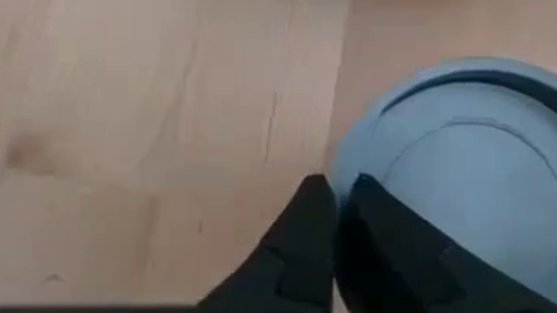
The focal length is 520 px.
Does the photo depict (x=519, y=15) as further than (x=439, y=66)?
Yes

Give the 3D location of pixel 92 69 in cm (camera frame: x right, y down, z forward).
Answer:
(-5.7, -2.7, 16.1)

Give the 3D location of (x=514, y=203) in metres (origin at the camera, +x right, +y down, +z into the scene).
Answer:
(0.050, 0.010, 0.111)

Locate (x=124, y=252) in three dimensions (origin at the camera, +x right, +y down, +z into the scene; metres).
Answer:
(-0.045, 0.028, 0.156)

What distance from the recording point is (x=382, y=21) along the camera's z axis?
170 millimetres

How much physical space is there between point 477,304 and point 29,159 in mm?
137

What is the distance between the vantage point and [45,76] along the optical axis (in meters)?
0.16

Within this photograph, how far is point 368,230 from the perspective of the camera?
0.271 ft

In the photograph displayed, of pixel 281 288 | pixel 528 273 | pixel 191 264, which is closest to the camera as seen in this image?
pixel 281 288

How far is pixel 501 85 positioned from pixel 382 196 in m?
0.04

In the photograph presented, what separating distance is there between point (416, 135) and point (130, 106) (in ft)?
0.29

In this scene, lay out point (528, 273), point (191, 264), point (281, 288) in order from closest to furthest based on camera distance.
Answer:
point (281, 288) < point (528, 273) < point (191, 264)

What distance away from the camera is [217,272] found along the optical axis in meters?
0.16

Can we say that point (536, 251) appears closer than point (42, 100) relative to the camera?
Yes

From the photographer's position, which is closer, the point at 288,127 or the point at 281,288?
the point at 281,288

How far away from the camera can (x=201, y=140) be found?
161 mm

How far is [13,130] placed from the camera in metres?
0.16

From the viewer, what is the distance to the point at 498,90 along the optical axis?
0.11 m

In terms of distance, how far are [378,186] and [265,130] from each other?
0.07 metres

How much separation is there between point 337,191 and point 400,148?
0.02m

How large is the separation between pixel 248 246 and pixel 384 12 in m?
0.09

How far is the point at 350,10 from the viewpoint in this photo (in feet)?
0.56

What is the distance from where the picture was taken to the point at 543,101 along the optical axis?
4.44 inches
